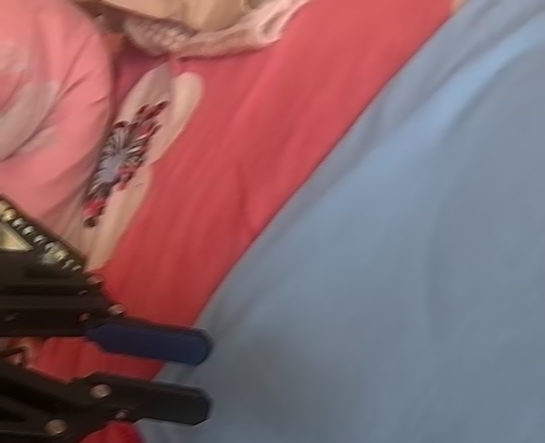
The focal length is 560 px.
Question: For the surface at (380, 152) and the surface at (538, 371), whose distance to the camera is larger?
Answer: In terms of distance to the camera, between the surface at (380, 152) and the surface at (538, 371) the larger belongs to the surface at (380, 152).

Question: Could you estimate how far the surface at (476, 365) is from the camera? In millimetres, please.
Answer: The surface at (476, 365) appears at a camera distance of 178 mm.

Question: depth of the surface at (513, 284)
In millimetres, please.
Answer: The depth of the surface at (513, 284) is 184 mm.

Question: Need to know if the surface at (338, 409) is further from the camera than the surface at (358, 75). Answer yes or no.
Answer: no

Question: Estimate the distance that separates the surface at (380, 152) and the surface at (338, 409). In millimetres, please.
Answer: The Euclidean distance from the surface at (380, 152) to the surface at (338, 409) measures 123 mm.

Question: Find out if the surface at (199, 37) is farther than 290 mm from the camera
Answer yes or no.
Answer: yes

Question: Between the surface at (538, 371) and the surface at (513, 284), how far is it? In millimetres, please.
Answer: In the real scene, the surface at (513, 284) and the surface at (538, 371) are separated by 34 mm, point to point.

